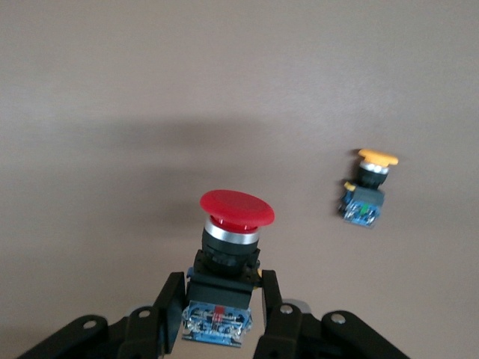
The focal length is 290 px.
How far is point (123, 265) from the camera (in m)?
0.36
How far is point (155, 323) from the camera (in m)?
0.11
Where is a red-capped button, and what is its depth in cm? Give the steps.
Position in the image: (238, 212)
Edges: (201, 205), (273, 218)
Size in pixels = sqrt((273 - 201)^2 + (218 - 205)^2) = 73 px
Physical size ≈ 3.6 cm
Depth = focal length * physical size / size in pixels = 290 * 3.6 / 73 = 14.3 cm
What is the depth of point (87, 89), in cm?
31.4
